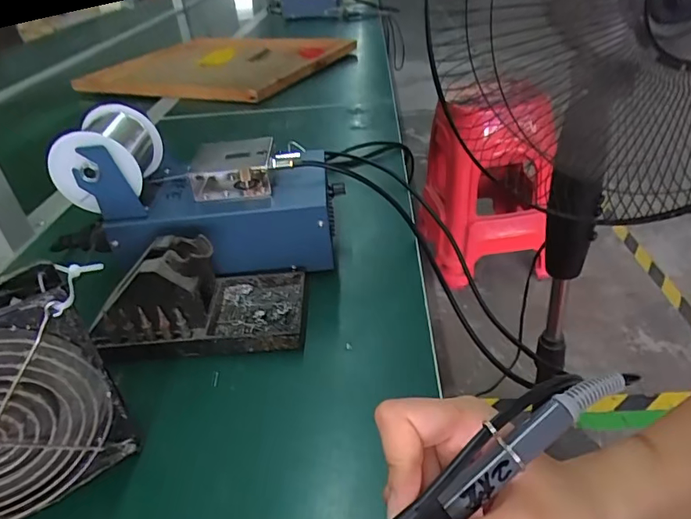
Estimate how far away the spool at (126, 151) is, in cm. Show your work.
Edges: (64, 197), (152, 121)
Real size: about 9.3 cm
Size in the image = sqrt((152 - 64)^2 + (197 - 121)^2) = 116 px
Focal length: about 500 px
Distance from the camera = focal length * real size / size in the image = 500 * 9.3 / 116 = 40.1 cm
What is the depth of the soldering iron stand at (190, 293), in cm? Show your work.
Edges: (92, 327), (306, 317)
Real size: about 15.9 cm
Size in the image = sqrt((306 - 92)^2 + (327 - 317)^2) = 214 px
Distance from the camera = focal length * real size / size in the image = 500 * 15.9 / 214 = 37.1 cm
